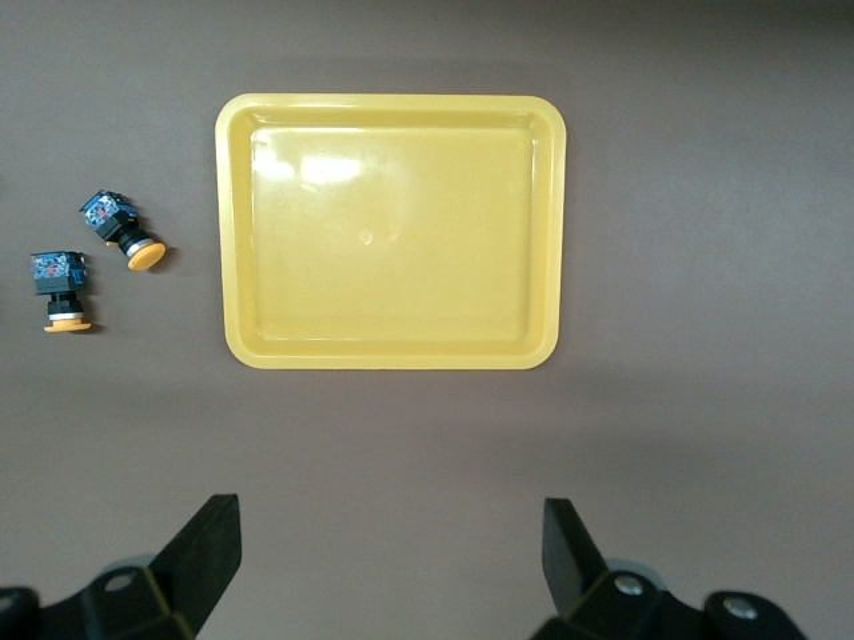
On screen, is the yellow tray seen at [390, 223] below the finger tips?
No.
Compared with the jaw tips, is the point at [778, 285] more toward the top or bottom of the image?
The point at [778, 285] is closer to the top edge than the jaw tips.
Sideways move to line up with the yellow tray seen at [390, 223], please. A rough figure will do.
About 3 centimetres left, I think.
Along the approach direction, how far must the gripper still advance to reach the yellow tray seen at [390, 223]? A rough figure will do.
Roughly 38 centimetres ahead of the tips.
